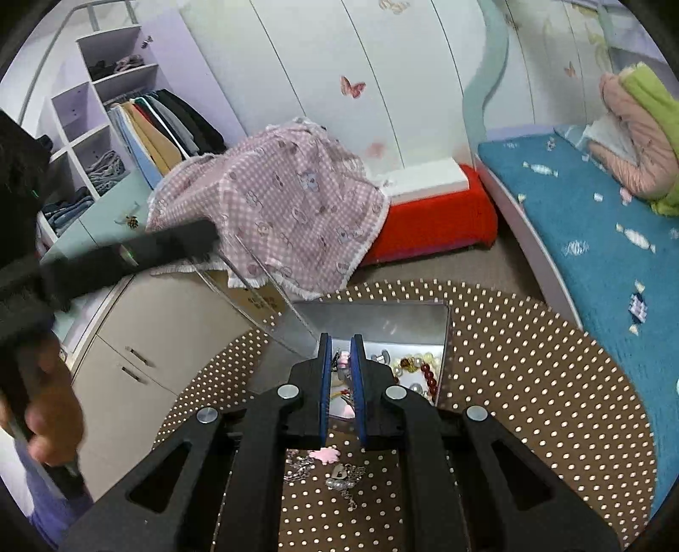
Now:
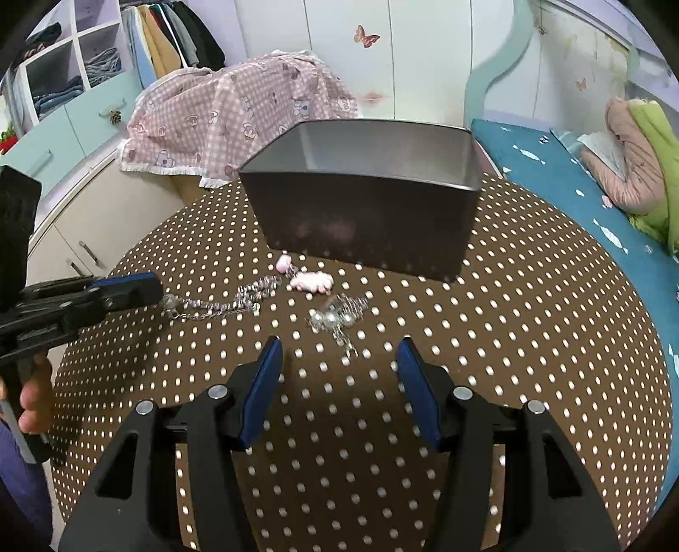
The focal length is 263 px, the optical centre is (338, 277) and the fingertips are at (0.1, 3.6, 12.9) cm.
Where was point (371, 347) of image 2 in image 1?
[366, 501]
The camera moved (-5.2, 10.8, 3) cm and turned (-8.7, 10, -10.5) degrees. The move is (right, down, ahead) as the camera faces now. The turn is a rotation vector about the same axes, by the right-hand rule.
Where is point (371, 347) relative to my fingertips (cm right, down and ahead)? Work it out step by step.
Match in image 1: (366, 501)
Lens distortion: too large to triangulate
Depth by eye ~ 13.7 cm
Right of the camera ~ 1.7 cm
Down from the camera ~ 3.8 cm
From the fingertips = (right, down, depth) - fingertips = (1.7, 3.8, 13.7) - (0.1, 3.6, 12.9) = (1.6, 0.2, 0.8) cm
Between the fingers? maybe
